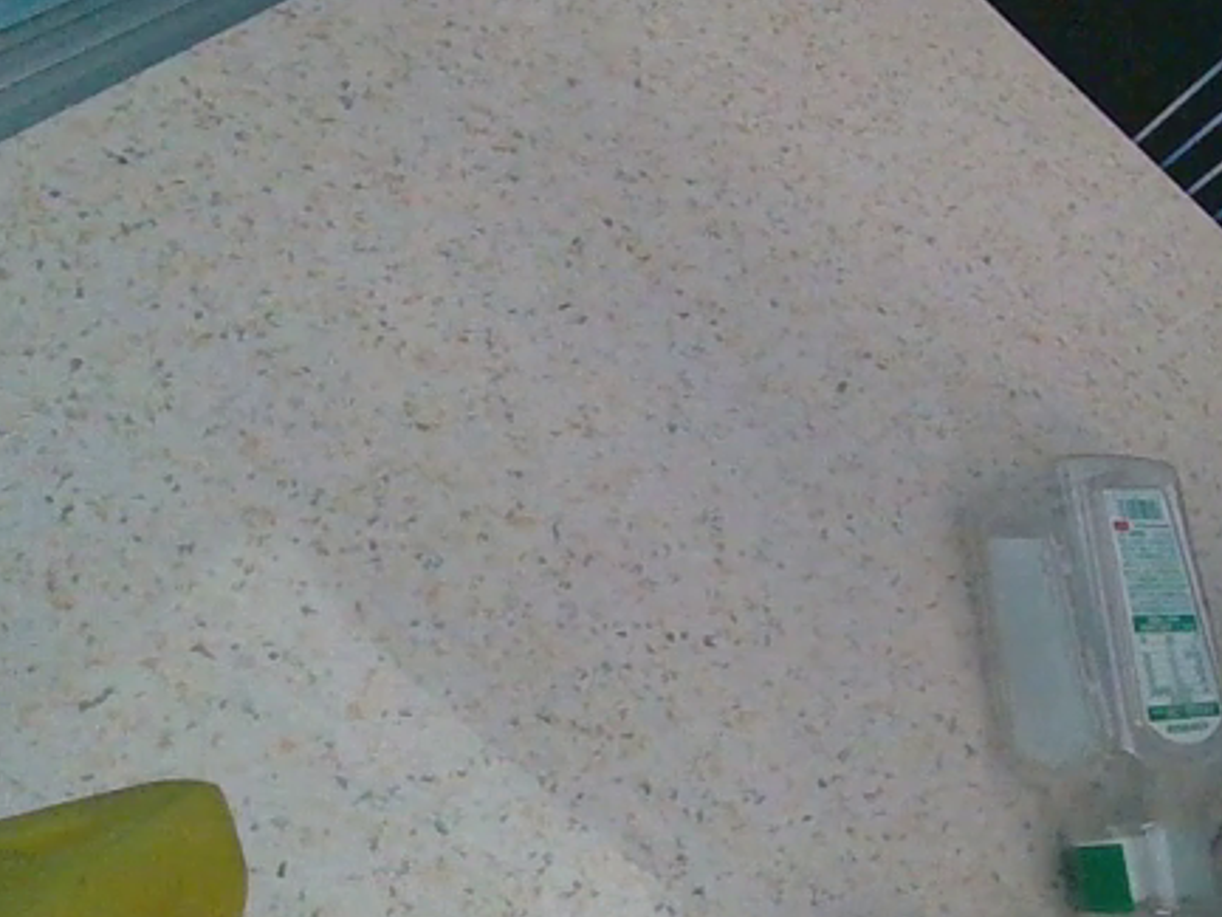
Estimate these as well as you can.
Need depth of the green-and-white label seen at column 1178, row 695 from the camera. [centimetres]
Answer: about 32.1 centimetres
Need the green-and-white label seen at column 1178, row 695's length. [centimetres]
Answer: about 7.6 centimetres
